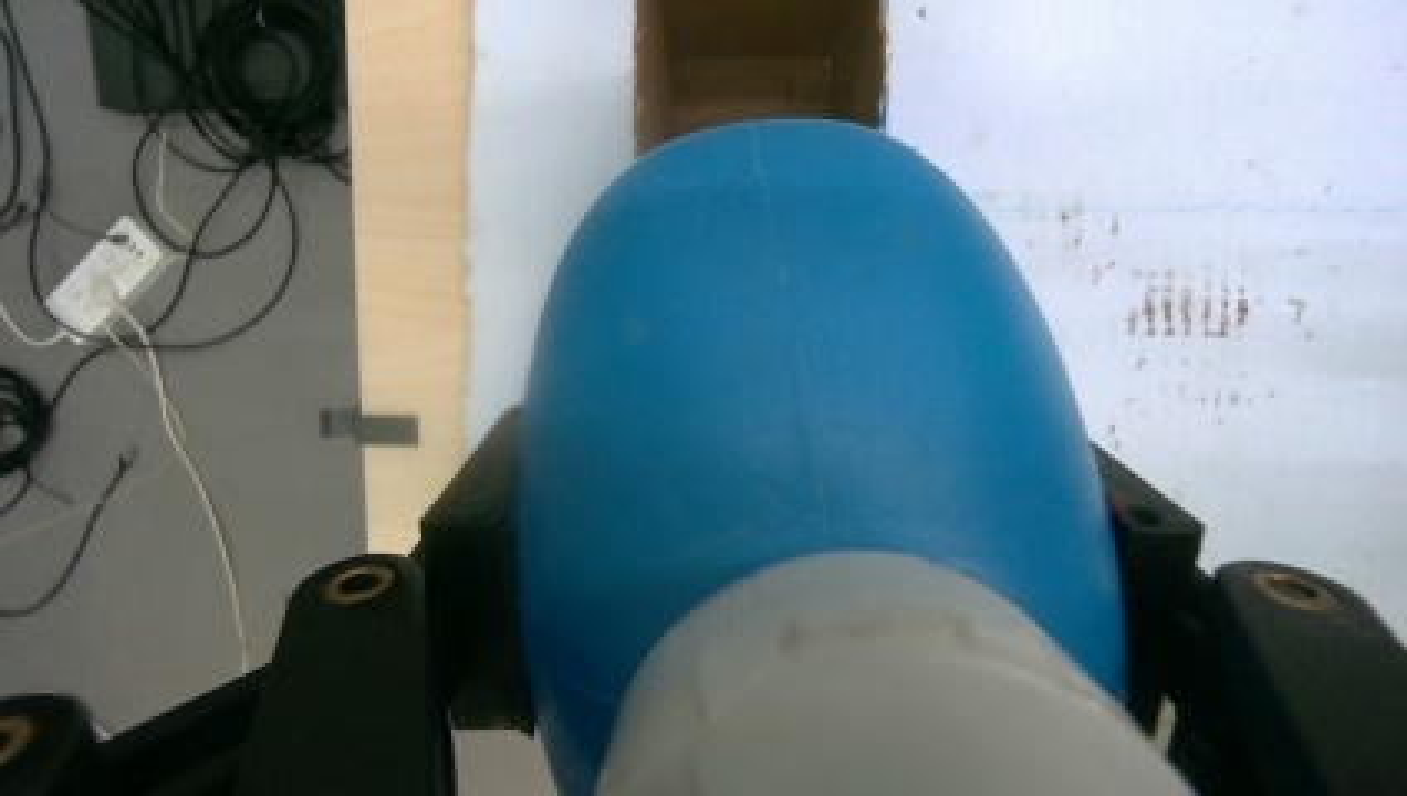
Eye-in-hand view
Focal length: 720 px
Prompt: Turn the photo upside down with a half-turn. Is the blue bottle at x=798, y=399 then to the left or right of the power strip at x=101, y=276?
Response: left

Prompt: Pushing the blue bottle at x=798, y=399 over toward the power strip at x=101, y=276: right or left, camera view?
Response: left

